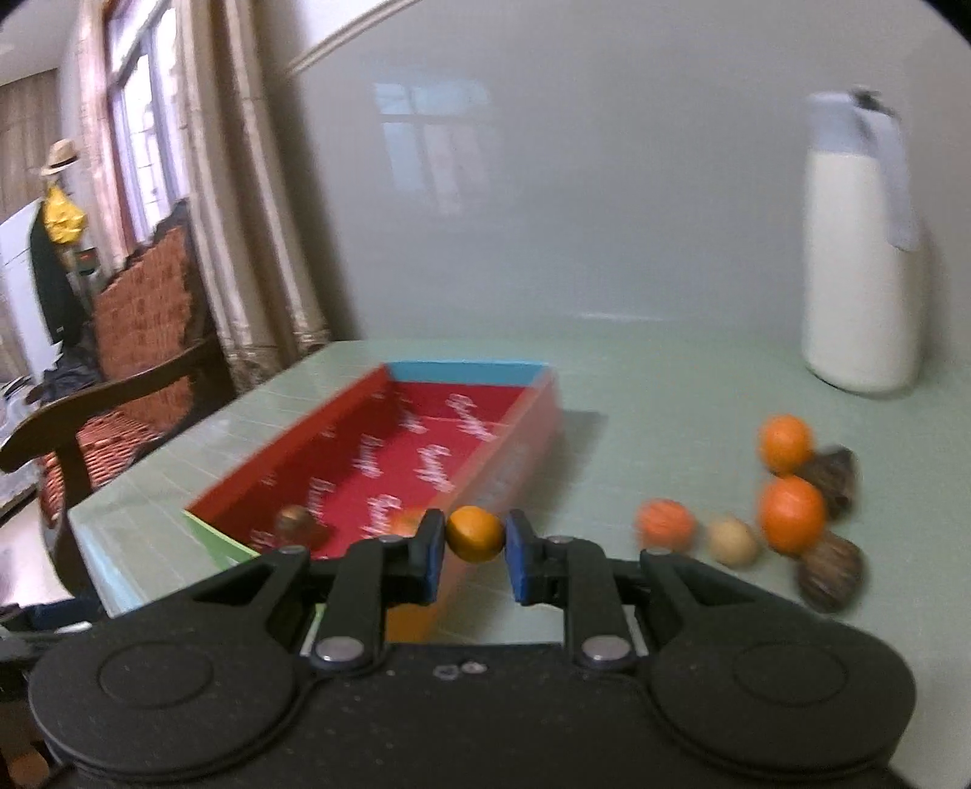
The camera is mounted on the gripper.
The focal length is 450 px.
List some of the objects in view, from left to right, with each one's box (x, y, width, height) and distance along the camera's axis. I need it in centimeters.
- wooden armchair: [0, 201, 234, 393]; 70.9 cm
- beige curtain: [174, 0, 155, 390]; 74.9 cm
- red cardboard box: [188, 361, 372, 279]; 38.6 cm
- brown round nut: [274, 504, 53, 46]; 27.1 cm
- beige round ball: [708, 516, 54, 53]; 19.3 cm
- brown round nut: [797, 532, 68, 81]; 15.1 cm

